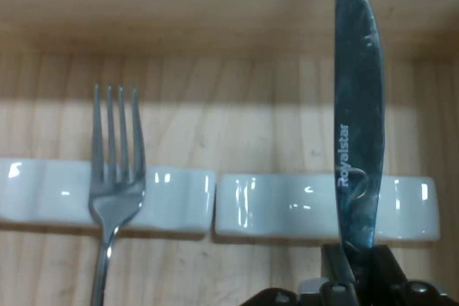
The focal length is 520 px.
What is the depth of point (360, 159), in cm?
17.7
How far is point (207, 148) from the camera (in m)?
0.271
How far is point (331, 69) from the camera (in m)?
0.288
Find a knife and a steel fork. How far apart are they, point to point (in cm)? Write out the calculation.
Knife: at (356, 128), depth ≈ 17.7 cm
Steel fork: at (110, 196), depth ≈ 24.9 cm
Difference across the image ≈ 10.8 cm
Depth difference = 24.9 - 17.7 = 7.2 cm
Distance = √(difference across the image² + depth difference²) = √(10.8² + 7.2²) = 13.0 cm
